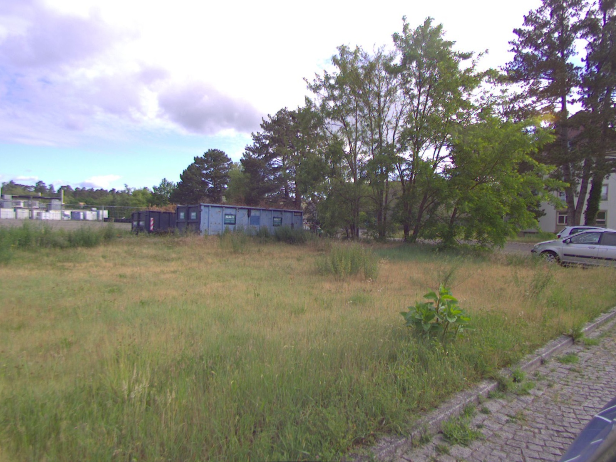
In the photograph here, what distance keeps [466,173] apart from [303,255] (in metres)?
7.42

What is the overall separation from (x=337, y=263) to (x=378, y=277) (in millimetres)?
1076

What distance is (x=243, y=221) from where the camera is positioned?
62.4 feet

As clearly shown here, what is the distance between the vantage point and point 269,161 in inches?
2278

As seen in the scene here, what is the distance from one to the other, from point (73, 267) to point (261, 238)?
335 inches

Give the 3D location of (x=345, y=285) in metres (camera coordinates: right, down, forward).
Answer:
(0.83, 1.15, 8.44)

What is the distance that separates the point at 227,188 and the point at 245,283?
6893cm

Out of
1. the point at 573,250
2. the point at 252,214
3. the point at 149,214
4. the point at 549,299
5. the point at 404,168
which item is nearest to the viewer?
the point at 549,299

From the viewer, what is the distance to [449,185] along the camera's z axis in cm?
1695

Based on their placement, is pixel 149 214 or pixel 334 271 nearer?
pixel 334 271

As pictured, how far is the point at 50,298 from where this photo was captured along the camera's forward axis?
5997mm

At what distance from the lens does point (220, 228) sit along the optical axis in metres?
18.1

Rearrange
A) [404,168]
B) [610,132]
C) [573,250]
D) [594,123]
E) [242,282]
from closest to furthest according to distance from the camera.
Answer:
[242,282] → [573,250] → [404,168] → [610,132] → [594,123]

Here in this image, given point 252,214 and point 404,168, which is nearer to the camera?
point 404,168

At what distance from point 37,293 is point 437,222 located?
46.5 ft

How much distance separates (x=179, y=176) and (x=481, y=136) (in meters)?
70.5

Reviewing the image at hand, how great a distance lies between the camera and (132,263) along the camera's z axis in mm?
10644

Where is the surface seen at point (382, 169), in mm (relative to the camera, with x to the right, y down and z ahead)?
(3686, -2957, 19001)

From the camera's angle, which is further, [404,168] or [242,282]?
[404,168]

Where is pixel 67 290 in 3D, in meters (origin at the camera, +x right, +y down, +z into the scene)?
(-4.26, 1.02, 6.70)

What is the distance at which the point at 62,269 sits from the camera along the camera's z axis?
30.6 feet

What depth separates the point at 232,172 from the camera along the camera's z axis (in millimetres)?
71867

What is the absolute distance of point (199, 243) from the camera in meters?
14.9
